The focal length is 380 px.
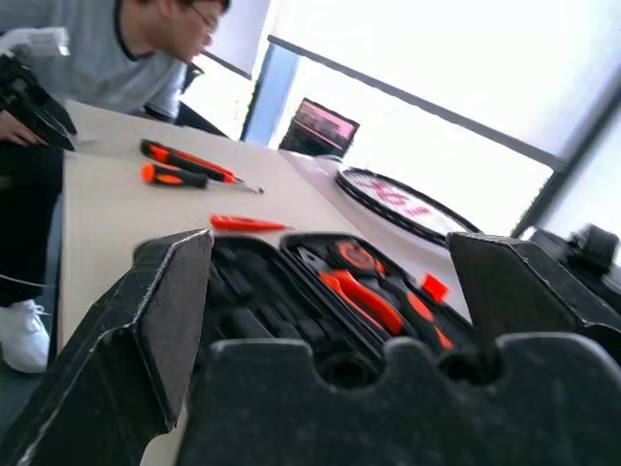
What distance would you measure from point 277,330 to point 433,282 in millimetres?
212

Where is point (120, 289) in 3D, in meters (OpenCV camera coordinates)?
(-0.032, 0.010, 0.066)

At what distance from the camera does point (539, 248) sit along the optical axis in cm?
7.6

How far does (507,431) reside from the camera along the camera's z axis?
4.1cm

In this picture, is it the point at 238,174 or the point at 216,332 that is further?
the point at 238,174

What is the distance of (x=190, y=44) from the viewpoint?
832 millimetres

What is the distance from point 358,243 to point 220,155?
362mm

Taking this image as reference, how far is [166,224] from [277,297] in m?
0.145

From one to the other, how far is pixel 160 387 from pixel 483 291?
0.227ft

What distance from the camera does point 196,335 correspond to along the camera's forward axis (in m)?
0.085

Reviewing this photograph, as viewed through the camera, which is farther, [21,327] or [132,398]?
[21,327]

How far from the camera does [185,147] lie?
0.692 metres

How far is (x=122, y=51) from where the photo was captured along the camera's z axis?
0.836 metres

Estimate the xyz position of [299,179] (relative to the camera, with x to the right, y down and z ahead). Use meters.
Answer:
(-0.012, -0.093, 0.696)

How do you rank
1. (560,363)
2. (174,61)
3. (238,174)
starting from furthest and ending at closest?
(174,61) > (238,174) > (560,363)

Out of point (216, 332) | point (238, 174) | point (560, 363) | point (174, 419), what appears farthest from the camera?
point (238, 174)

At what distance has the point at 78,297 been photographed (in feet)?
0.826

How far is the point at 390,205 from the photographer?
0.656 metres

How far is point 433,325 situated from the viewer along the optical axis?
342 millimetres

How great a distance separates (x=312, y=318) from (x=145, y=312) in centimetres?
24.7

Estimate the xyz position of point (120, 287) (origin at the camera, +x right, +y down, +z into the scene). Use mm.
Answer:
(-32, 10, 66)

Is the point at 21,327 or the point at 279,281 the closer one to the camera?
the point at 279,281

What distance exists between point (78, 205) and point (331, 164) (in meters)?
0.621
